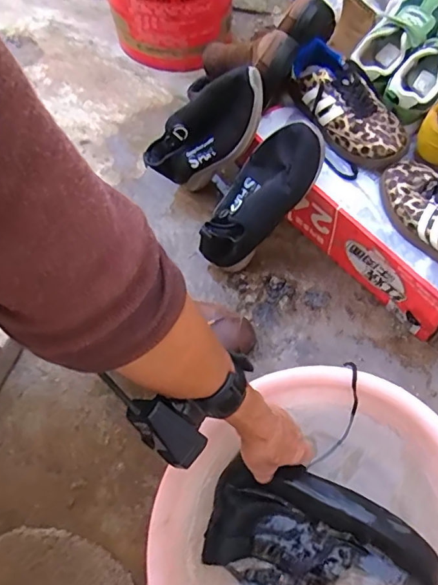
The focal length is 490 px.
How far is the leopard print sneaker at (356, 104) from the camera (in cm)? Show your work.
Edge pixels: (300, 50), (391, 164)
Actual size parallel to the image plane ≈ 20.7 cm
Apparent size = √((391 − 300)² + (164 − 50)²) = 146 px
Distance = focal length × actual size ÷ apparent size = 490 × 20.7 ÷ 146 = 69.5 cm
